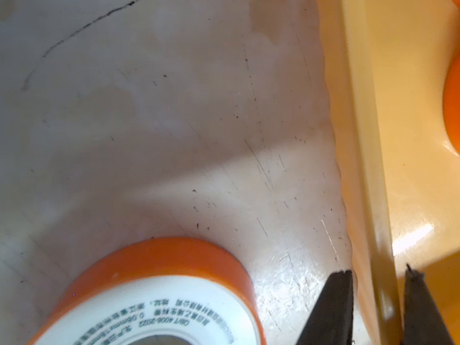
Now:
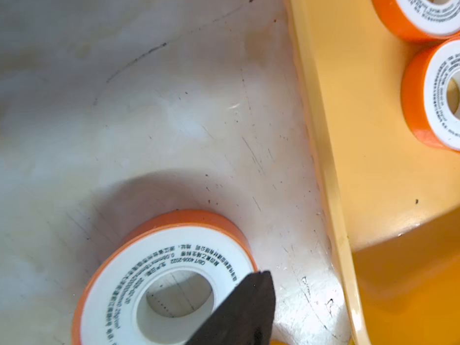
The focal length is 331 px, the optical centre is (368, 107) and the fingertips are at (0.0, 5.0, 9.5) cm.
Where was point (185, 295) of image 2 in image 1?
out of view
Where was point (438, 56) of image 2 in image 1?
out of view
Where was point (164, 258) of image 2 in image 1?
[128, 320]
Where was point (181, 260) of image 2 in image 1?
[155, 321]
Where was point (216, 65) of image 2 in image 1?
[208, 38]
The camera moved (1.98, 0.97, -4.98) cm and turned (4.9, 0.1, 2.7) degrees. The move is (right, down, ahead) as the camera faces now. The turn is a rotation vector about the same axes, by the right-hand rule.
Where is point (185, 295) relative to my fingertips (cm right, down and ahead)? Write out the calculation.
In image 1: out of view, so can't triangulate
Estimated depth ≈ 16.6 cm
Right of the camera ≈ -9.2 cm
Down from the camera ≈ 8.9 cm
Offset = (right, down, depth) - fingertips = (-9.2, 8.9, 16.6) - (0.0, 5.0, 9.5) = (-9.2, 3.9, 7.1) cm
Between the fingers? no
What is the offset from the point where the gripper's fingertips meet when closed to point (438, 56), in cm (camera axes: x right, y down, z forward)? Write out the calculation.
In image 1: out of view, so can't triangulate
Estimated depth ≈ 20.0 cm
Right of the camera ≈ 4.2 cm
Down from the camera ≈ -2.9 cm
Offset = (right, down, depth) - fingertips = (4.2, -2.9, 20.0) - (0.0, 5.0, 9.5) = (4.2, -7.9, 10.5) cm
Between the fingers? no
